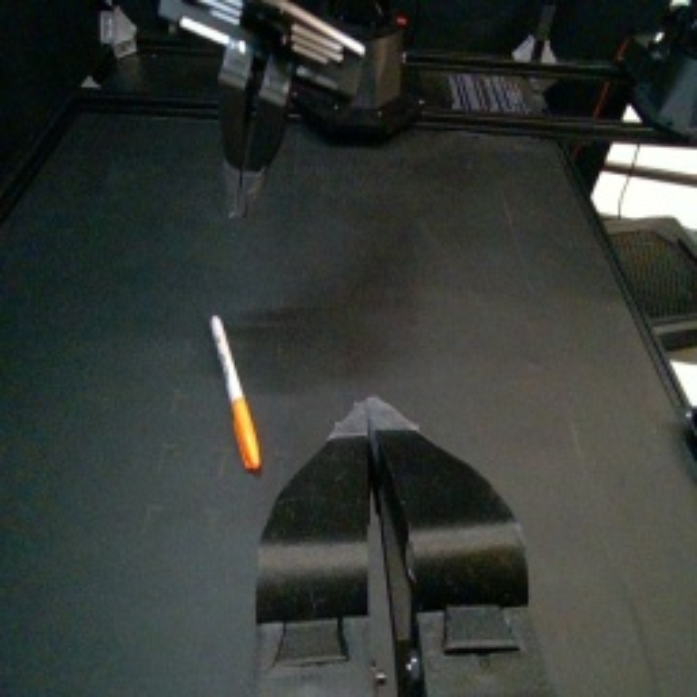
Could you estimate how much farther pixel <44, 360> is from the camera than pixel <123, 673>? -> 0.124 m
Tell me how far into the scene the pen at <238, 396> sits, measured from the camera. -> 0.379 m
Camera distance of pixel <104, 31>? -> 0.733 m
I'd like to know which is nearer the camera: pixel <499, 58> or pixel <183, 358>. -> pixel <183, 358>
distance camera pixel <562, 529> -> 0.339 m
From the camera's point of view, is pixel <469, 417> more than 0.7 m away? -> no
